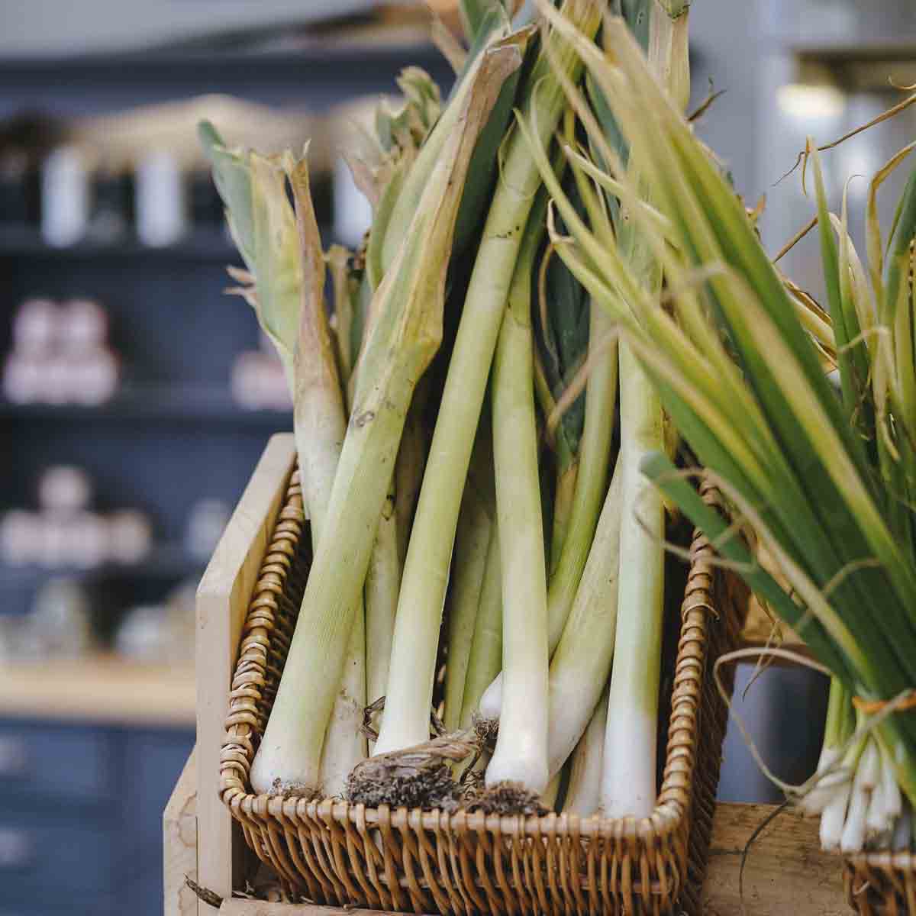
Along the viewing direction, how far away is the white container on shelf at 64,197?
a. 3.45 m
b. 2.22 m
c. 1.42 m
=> b
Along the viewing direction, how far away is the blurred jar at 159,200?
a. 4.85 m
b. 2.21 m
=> b
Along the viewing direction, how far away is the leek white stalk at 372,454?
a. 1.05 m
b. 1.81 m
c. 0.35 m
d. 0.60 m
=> a
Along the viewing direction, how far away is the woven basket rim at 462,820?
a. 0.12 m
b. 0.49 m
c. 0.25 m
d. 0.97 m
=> d
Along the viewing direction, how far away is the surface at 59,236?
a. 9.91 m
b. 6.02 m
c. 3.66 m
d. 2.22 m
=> d
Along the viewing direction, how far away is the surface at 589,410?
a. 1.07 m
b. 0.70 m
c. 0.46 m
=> a
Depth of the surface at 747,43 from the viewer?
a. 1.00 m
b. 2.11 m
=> b
